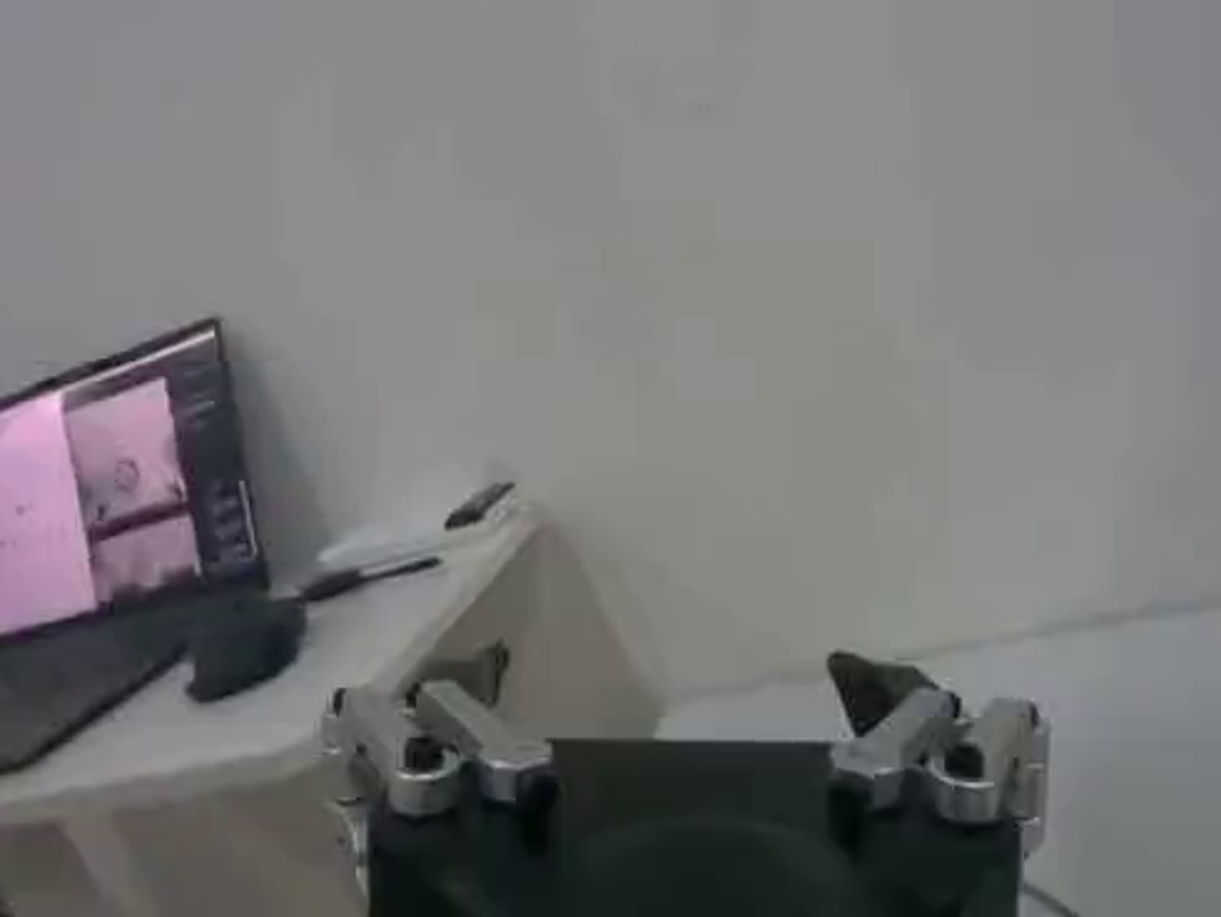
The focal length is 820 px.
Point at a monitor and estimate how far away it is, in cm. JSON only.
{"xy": [95, 462], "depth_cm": 79.2}
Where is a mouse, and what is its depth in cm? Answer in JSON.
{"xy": [245, 644], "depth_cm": 52.3}
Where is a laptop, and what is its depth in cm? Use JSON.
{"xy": [113, 551], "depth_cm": 78.1}
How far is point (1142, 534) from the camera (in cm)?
61.4
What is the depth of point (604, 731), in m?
0.773
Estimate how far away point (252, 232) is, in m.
0.736
